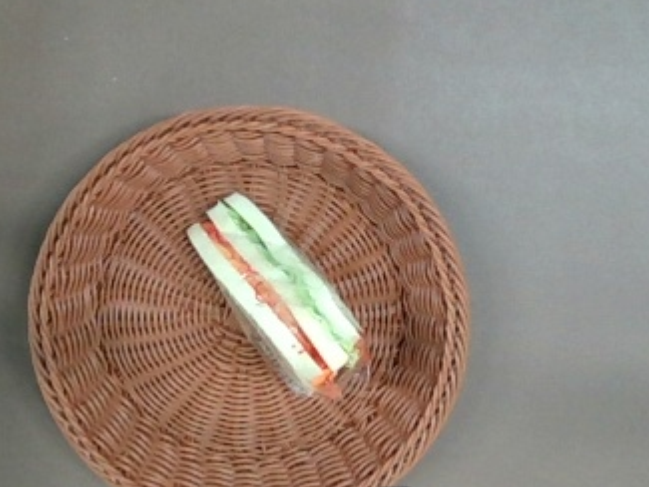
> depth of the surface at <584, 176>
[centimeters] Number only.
57.0
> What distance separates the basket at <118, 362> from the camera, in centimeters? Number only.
55.2
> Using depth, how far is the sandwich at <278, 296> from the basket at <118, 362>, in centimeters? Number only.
15.7
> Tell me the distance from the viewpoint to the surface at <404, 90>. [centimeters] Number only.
55.3
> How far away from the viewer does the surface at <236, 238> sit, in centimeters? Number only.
49.9
